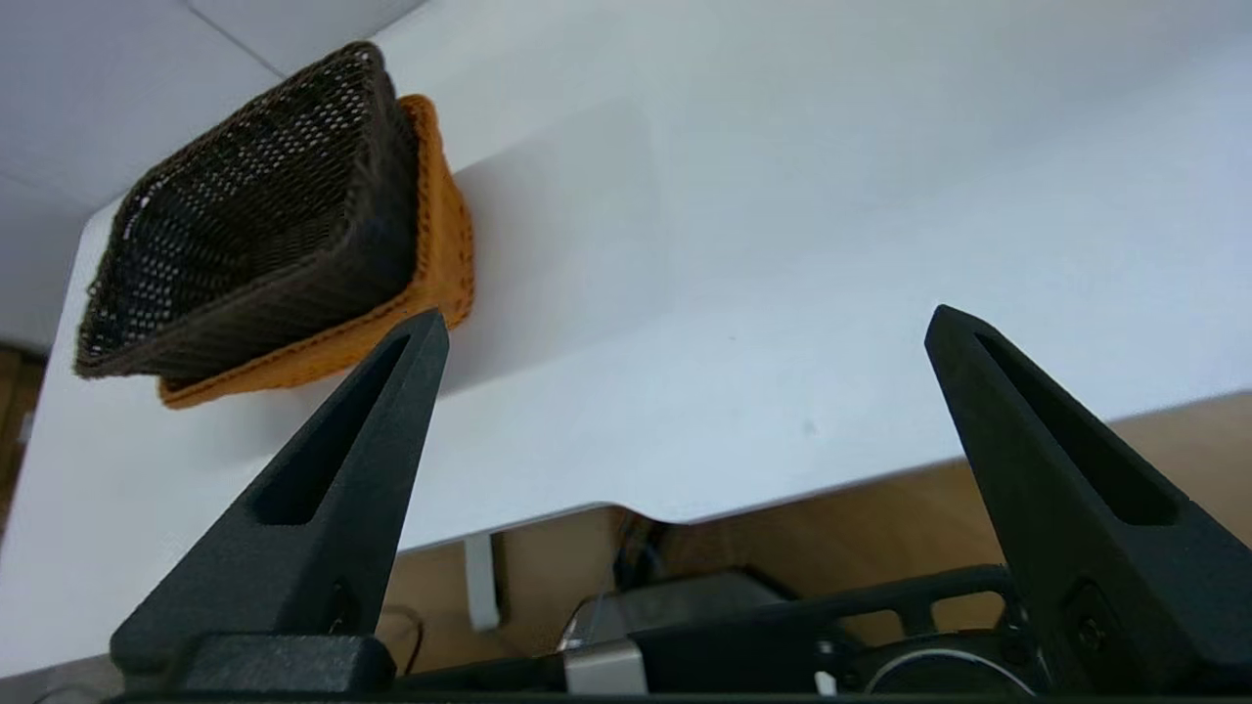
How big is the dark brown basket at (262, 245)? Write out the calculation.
True span ≈ 30.6 cm
Edge pixels: (79, 332), (416, 145)
Span in pixels = √((416 - 79)² + (332 - 145)²) = 385 px
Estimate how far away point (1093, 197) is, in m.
0.341
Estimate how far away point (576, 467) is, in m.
0.422
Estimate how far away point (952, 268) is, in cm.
36.1
